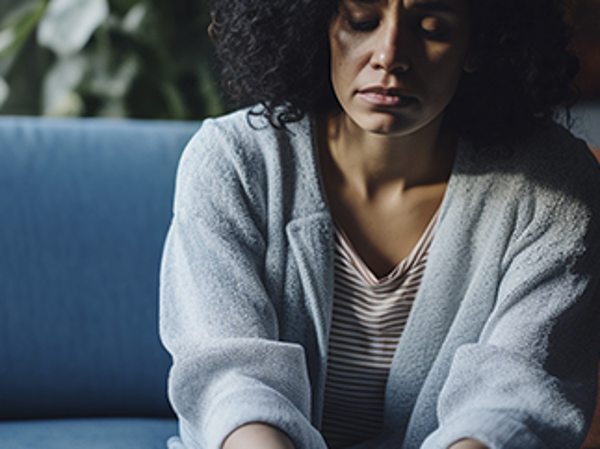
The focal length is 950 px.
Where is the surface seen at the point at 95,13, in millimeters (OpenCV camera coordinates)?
(-511, -527, 2352)

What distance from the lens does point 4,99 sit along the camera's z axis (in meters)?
2.52

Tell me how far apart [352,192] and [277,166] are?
0.11 meters

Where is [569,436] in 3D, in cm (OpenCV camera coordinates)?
(29, 23, 107)

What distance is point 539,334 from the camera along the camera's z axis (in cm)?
113

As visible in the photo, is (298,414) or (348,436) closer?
(298,414)

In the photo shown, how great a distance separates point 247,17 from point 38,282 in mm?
638

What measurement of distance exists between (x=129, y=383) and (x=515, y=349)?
768mm

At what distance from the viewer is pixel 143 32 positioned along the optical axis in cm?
251

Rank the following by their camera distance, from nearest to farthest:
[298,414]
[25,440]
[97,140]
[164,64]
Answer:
[298,414], [25,440], [97,140], [164,64]

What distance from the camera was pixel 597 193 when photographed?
1.24m

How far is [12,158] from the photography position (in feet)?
5.49

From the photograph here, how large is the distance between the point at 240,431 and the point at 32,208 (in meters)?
0.81

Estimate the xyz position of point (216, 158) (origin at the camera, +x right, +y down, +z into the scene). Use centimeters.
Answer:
(-11, -8, 121)

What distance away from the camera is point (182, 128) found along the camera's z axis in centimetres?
179

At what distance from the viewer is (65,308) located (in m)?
1.64

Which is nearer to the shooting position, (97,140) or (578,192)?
(578,192)

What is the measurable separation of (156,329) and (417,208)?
60cm

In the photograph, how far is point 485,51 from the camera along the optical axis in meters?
1.24

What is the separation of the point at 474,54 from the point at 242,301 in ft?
1.45

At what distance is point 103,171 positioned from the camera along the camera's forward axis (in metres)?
1.70

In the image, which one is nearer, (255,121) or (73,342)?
(255,121)

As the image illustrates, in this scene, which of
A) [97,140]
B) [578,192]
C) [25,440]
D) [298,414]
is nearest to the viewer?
[298,414]
